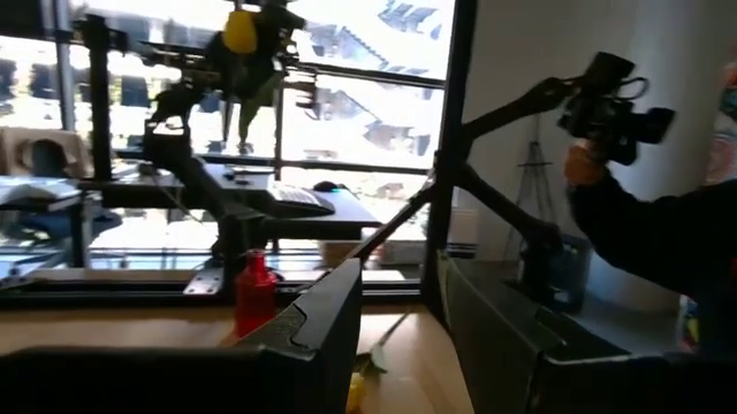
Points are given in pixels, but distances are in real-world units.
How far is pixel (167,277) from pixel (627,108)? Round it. Roughly 80 cm.
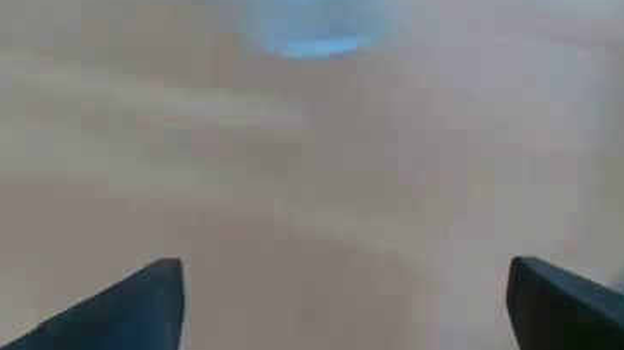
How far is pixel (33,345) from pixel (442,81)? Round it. Roughly 17 cm.
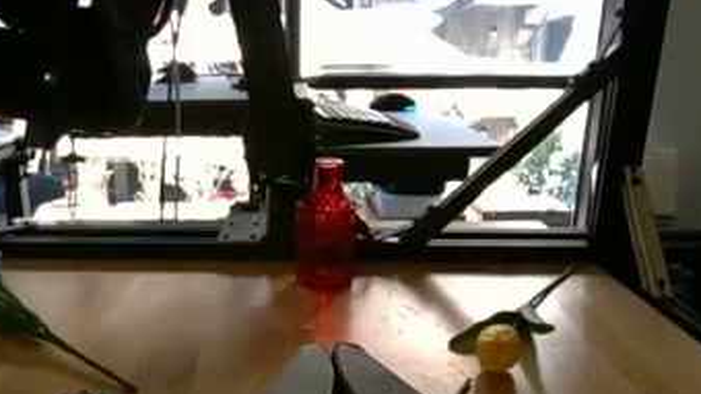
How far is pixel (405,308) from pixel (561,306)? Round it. Roughly 15 cm.
